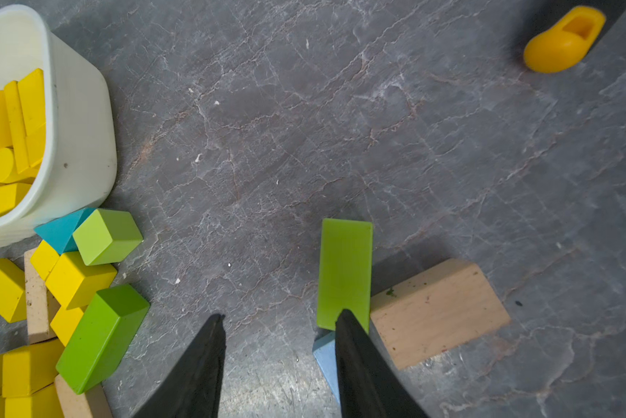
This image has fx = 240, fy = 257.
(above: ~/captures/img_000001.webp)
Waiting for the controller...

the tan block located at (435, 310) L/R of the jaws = Right
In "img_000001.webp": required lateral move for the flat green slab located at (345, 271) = Right
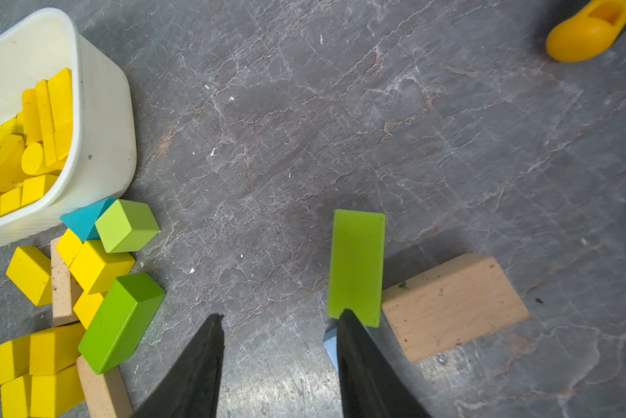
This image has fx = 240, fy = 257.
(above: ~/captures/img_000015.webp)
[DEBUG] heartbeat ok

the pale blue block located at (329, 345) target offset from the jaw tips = Right: 31mm; down: 57mm; forward: 33mm
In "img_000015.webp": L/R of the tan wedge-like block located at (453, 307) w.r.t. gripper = Right
